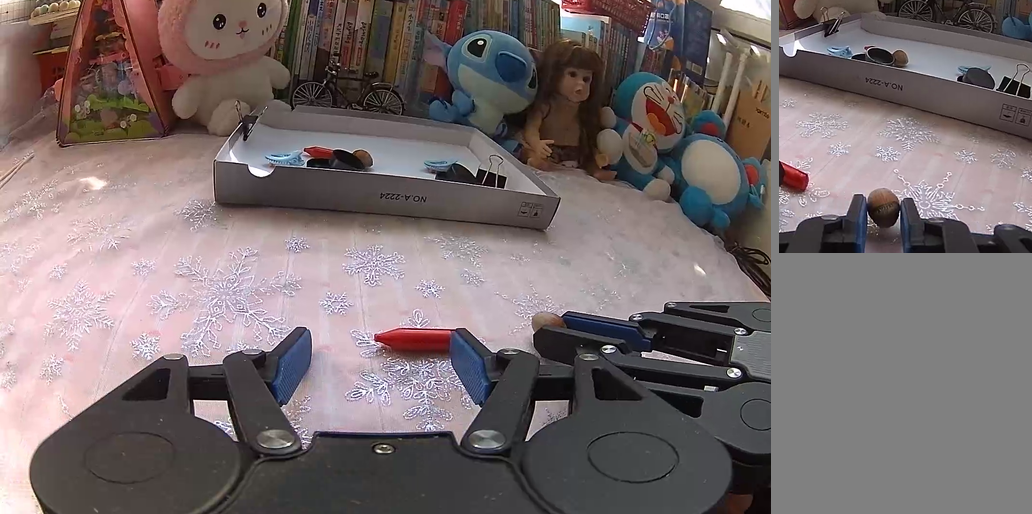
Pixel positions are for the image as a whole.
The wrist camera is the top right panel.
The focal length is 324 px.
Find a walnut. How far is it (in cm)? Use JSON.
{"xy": [883, 208], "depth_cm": 13.2}
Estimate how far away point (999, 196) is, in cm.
20.1
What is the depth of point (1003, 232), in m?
0.085
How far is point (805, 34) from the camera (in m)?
0.401
